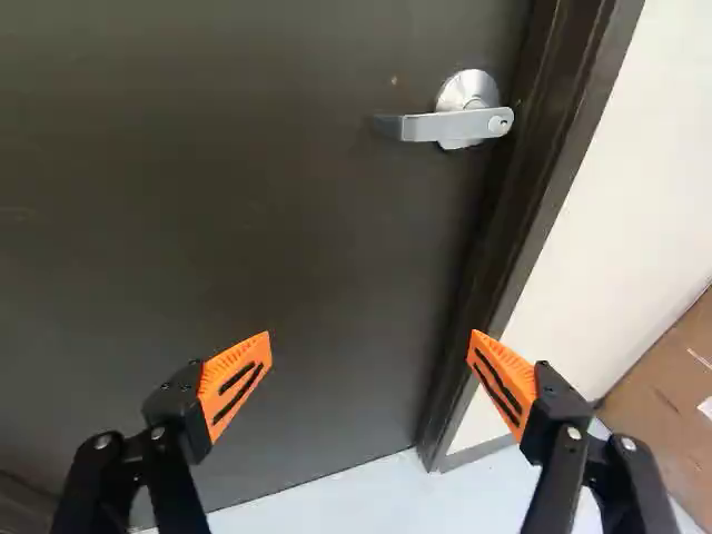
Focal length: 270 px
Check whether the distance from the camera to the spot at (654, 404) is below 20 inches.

no

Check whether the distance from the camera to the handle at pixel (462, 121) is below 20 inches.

yes

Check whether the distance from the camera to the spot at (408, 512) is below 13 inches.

no

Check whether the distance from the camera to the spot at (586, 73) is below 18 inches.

yes

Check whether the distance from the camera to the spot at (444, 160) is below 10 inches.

no

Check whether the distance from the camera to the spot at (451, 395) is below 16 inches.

no

